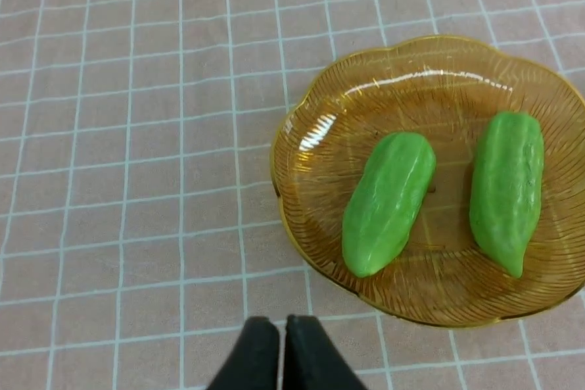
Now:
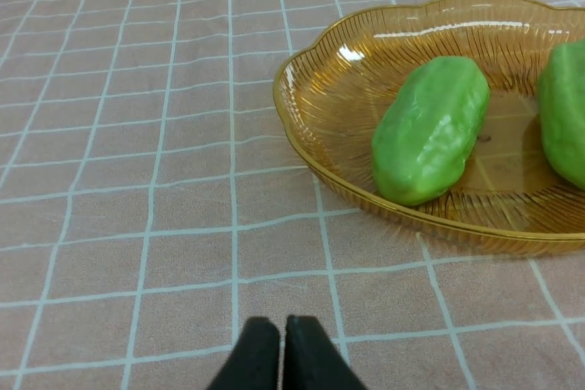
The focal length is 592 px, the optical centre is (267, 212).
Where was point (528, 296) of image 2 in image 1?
[440, 342]
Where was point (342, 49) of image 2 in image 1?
[325, 103]
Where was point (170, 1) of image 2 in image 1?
out of view
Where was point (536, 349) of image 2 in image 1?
[438, 385]
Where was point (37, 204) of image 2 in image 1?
[96, 249]
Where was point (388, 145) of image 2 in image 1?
[352, 236]
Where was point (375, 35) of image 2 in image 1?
[355, 86]
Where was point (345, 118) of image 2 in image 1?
[326, 167]
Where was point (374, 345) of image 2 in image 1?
hidden
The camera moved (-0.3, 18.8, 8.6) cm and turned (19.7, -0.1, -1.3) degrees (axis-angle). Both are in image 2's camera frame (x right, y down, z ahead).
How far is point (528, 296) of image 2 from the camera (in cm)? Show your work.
Same point in image 1: (440, 342)
Lens distortion: small
Without the rotation = (440, 342) rotated by (-19.7, 0.1, 1.3) degrees = (462, 588)
Parallax in y = 588 - 296 = 292 px
Pixels from centre = 588 - 212 = 376 px
Depth = (focal length * move down - pixels from centre * move ahead) / parallax = (592 * 18.8 - 376 * 8.6) / 292 = (11129.6 - 3233.6) / 292 = 7896 / 292 = 27.0 cm
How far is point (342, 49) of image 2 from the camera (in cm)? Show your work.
Same point in image 1: (325, 103)
Lens distortion: small
Without the rotation = (325, 103) rotated by (-19.7, 0.1, 1.3) degrees = (326, 310)
Parallax in y = 310 - 49 = 261 px
Pixels from centre = 310 - 212 = 98 px
Depth = (focal length * move down - pixels from centre * move ahead) / parallax = (592 * 18.8 - 98 * 8.6) / 261 = (11129.6 - 842.8) / 261 = 10286.8 / 261 = 39.4 cm
